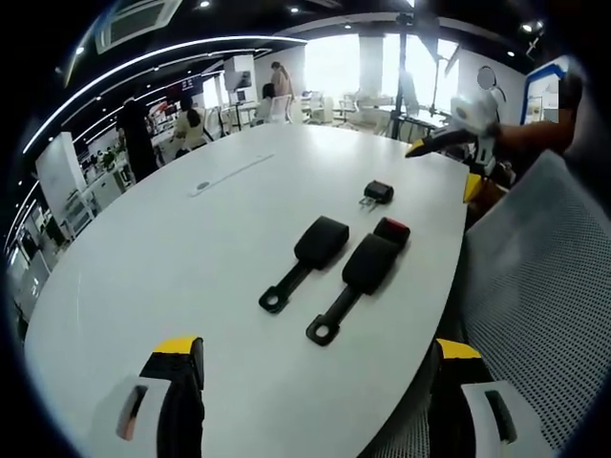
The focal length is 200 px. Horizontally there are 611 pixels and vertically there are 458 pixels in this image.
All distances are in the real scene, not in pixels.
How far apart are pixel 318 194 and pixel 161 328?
347 millimetres

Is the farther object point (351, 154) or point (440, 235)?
point (351, 154)

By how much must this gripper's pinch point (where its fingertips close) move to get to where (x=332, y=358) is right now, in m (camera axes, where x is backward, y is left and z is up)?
(-0.062, -0.015, -0.056)

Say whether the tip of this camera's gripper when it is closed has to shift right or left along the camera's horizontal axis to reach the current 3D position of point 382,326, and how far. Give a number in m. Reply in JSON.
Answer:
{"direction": "right", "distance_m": 0.070}

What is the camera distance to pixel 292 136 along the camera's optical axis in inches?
27.62

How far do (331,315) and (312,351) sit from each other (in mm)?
45

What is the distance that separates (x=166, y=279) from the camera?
0.241 metres

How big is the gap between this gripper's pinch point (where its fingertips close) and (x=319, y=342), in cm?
8.4

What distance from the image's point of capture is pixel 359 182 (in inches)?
16.26

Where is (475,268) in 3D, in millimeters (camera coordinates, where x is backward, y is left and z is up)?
(-218, -229, -37)

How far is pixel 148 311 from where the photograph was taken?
200 mm

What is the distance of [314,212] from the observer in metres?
0.340

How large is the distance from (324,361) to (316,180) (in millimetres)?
350

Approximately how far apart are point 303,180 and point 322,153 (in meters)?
0.185

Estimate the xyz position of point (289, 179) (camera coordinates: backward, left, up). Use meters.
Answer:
(-0.429, 0.055, 0.139)

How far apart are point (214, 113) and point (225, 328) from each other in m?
2.303

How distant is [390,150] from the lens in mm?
592

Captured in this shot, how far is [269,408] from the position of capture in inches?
5.49

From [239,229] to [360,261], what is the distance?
20.2cm

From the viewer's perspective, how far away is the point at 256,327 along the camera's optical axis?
202 mm

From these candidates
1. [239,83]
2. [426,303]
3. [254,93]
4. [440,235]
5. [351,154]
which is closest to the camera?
[426,303]

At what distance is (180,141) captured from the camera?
164.3cm

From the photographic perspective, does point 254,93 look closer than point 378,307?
No

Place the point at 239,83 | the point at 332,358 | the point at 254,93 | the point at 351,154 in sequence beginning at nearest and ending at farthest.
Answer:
the point at 332,358
the point at 351,154
the point at 239,83
the point at 254,93

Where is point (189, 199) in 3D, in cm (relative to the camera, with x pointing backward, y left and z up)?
(-39.9, 29.1, 10.0)

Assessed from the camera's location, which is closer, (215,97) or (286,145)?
(286,145)

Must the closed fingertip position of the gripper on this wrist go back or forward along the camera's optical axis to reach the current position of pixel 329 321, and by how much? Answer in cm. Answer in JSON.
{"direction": "forward", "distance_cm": 8.8}
